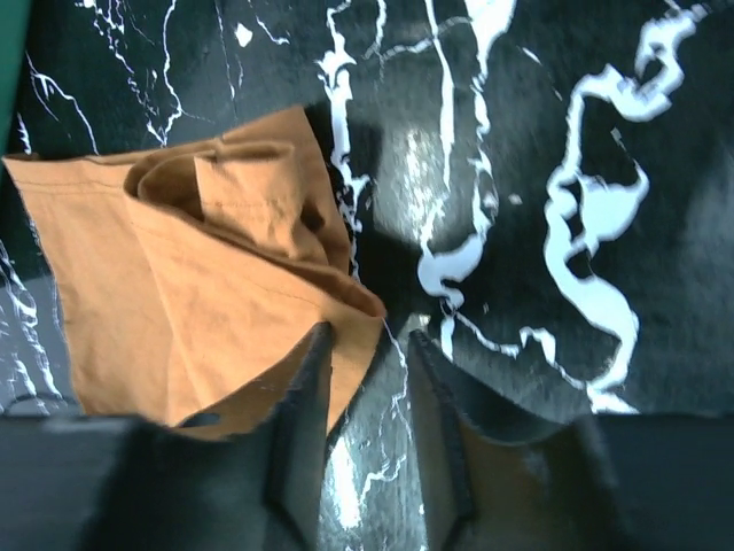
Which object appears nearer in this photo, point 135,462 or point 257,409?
point 135,462

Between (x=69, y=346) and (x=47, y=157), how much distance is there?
0.333ft

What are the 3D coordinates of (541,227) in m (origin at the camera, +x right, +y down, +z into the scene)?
(0.048, -0.015, 0.126)

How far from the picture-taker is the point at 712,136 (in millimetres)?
102

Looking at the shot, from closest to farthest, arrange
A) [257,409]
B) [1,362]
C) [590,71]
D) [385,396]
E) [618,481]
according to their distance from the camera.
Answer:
[618,481] < [257,409] < [590,71] < [385,396] < [1,362]

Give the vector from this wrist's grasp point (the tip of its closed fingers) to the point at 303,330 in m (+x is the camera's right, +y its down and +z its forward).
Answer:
(-0.021, -0.003, 0.000)

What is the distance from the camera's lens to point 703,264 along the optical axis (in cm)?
11.1

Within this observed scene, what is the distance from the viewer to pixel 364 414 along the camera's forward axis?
183mm

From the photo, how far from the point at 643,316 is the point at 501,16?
8.7 centimetres

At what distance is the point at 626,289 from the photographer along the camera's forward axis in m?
0.122

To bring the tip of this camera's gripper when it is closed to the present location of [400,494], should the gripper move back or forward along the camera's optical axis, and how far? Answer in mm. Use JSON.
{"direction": "forward", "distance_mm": 41}

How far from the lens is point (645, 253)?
11.6 cm

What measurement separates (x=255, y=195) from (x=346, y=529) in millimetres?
170

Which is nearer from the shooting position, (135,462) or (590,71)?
(135,462)

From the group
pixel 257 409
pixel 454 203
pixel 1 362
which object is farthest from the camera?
pixel 1 362

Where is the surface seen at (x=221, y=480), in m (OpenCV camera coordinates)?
(-0.016, 0.022, 0.048)

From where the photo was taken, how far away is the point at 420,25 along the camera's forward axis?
0.398ft

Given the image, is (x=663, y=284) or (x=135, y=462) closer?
(x=135, y=462)

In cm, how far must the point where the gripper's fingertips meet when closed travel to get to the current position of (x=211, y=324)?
5.8

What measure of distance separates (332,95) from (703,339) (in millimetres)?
126

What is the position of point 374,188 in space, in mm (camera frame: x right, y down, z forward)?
(1, -29, 145)

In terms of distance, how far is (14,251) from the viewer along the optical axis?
0.266 metres

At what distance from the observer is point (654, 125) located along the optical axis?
10.6 cm

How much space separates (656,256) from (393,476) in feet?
0.433

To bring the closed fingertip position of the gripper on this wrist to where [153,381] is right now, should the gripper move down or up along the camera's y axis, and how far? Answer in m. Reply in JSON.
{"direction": "down", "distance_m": 0.032}

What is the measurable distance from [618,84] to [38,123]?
243 mm

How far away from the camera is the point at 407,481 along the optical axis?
186mm
